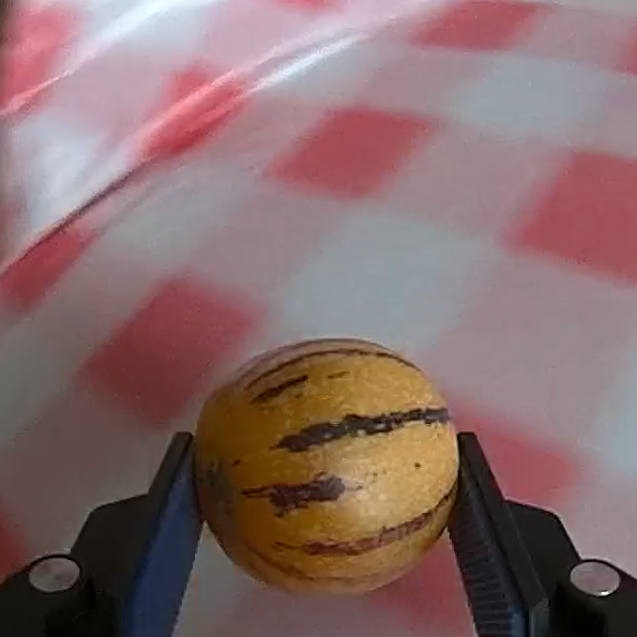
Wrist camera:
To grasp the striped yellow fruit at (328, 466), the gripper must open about 4cm.
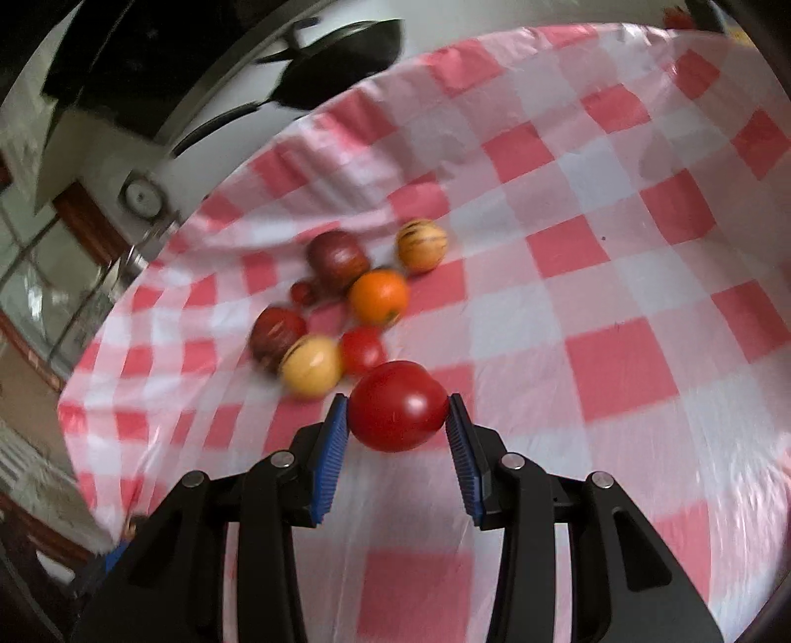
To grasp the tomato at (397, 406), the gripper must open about 4cm.
